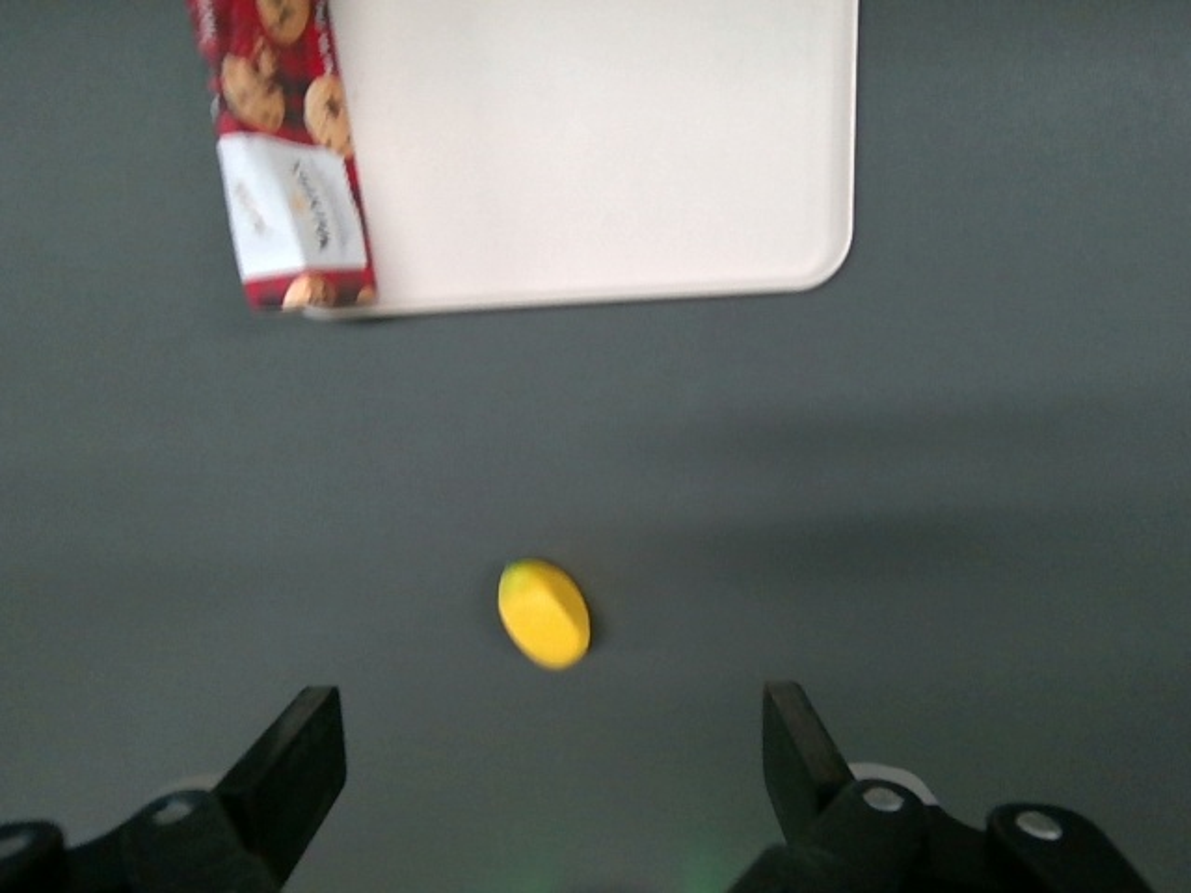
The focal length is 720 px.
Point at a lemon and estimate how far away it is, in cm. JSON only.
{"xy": [544, 614], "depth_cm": 50.6}
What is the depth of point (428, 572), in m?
0.544
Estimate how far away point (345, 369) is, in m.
0.505
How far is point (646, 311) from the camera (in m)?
0.476
